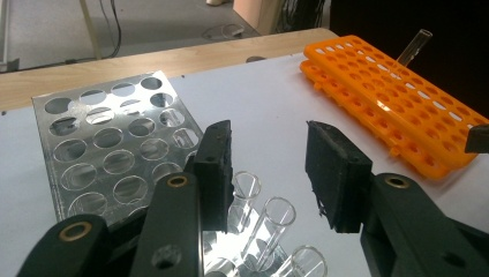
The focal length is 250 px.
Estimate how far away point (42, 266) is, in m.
0.048
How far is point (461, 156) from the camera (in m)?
0.263
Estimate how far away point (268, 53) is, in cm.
46.9
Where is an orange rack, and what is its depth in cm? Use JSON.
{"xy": [421, 121], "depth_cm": 29.0}
